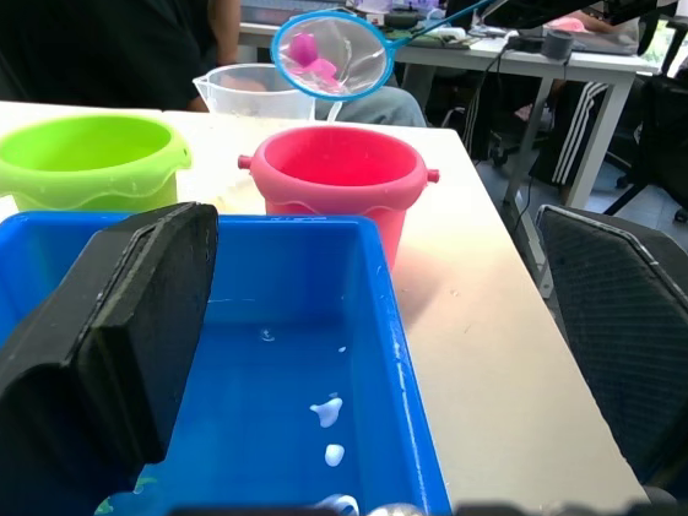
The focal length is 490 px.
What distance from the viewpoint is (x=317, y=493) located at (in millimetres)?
214

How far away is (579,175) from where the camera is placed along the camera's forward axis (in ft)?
4.29

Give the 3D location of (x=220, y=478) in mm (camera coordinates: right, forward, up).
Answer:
(-56, 220, -99)

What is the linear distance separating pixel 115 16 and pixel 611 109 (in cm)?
111.8

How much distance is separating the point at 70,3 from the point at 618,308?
1.02 m

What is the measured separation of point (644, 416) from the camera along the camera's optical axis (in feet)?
0.22

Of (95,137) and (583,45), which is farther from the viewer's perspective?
(583,45)

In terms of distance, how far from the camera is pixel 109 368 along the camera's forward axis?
5.9 cm

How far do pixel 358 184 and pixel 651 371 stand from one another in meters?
0.33

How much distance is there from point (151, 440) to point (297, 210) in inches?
9.21

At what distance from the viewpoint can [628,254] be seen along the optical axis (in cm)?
7.0

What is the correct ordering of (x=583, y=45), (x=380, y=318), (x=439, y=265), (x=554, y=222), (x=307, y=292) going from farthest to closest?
(x=583, y=45)
(x=439, y=265)
(x=307, y=292)
(x=380, y=318)
(x=554, y=222)

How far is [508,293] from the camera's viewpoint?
375mm

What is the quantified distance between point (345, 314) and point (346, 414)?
70 millimetres

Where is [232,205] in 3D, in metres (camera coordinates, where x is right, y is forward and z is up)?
(-0.108, 0.464, 0.051)

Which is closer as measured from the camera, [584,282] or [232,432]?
[584,282]

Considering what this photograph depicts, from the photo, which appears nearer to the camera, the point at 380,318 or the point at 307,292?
the point at 380,318

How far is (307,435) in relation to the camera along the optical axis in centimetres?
23.8

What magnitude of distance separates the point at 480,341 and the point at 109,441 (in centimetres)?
29.2

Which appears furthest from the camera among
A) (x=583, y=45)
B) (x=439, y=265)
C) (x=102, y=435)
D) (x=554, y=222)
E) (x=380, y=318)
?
(x=583, y=45)

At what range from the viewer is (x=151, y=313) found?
0.06 m

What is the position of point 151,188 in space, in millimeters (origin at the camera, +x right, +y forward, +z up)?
(-122, 305, 45)

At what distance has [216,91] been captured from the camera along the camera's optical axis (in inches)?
15.58
